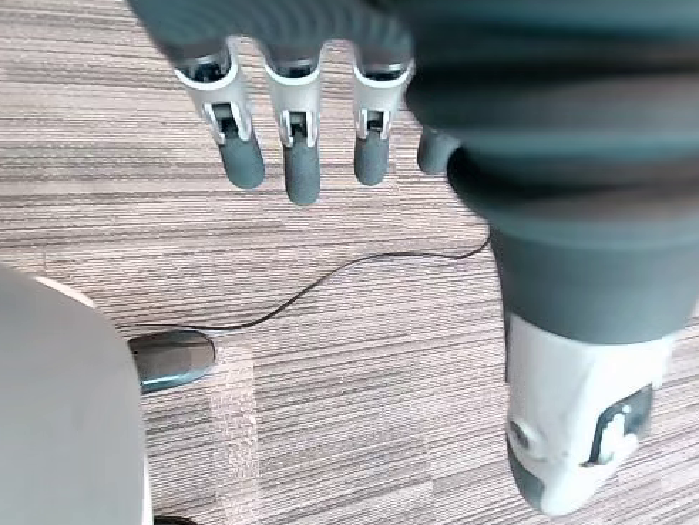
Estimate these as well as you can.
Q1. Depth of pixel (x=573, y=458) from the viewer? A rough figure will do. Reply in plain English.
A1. 0.07 m, roughly.

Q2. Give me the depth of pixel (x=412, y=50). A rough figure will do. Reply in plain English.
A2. Somewhere near 0.06 m.

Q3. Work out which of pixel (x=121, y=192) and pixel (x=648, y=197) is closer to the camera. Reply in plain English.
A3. Pixel (x=648, y=197) is closer.

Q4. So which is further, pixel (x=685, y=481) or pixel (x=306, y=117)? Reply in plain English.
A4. It's pixel (x=685, y=481).

